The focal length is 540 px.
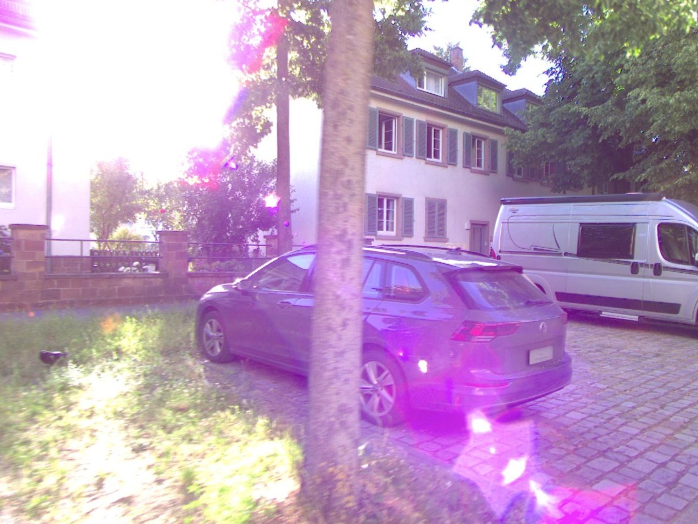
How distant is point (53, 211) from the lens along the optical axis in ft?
45.5

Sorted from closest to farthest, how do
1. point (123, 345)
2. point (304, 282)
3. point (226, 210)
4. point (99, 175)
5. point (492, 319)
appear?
point (492, 319) < point (304, 282) < point (123, 345) < point (226, 210) < point (99, 175)

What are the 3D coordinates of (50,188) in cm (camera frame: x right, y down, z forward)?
(-778, -184, 1371)

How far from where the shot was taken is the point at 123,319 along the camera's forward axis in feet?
26.2

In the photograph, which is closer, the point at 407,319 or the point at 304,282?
the point at 407,319

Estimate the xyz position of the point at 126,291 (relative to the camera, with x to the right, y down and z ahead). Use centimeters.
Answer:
(-472, 60, 1128)

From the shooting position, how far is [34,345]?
19.8 ft

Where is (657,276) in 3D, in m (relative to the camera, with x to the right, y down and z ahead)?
(5.52, 0.25, 10.10)

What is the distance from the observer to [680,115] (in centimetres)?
1114

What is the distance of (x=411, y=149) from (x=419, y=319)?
628 inches

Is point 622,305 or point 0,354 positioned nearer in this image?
point 0,354

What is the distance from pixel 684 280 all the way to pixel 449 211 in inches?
467

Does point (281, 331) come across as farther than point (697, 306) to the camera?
No

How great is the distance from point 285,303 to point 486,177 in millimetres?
19051

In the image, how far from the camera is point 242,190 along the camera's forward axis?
17585 mm

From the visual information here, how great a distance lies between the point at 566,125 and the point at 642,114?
201 inches

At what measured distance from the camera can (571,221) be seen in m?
11.7

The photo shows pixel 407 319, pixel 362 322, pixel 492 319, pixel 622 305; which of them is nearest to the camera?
pixel 492 319

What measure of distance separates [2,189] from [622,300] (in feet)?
47.4

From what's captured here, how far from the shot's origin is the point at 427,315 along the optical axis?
4293mm

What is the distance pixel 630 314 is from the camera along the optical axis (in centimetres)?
1048

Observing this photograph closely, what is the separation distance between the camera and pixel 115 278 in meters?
11.1

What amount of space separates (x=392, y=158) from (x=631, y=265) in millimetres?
10031
